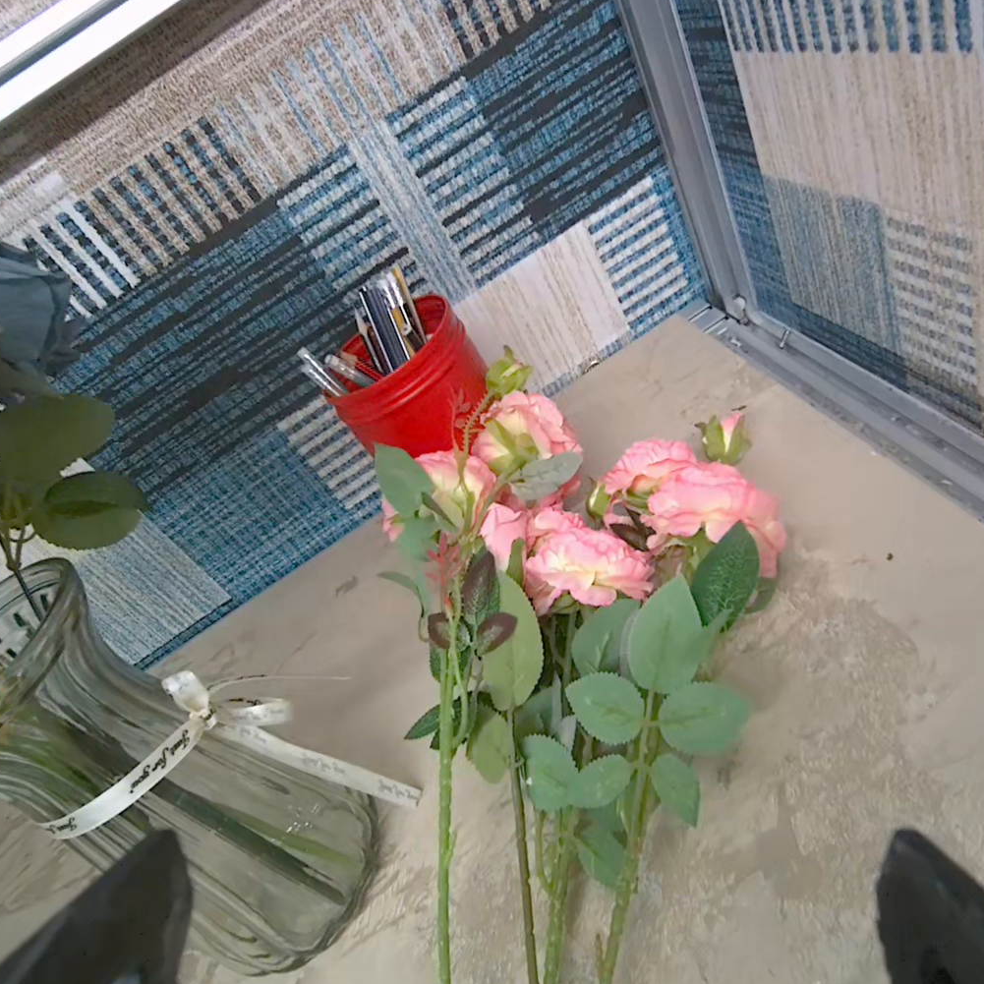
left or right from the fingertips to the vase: left
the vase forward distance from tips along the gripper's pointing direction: 135 mm
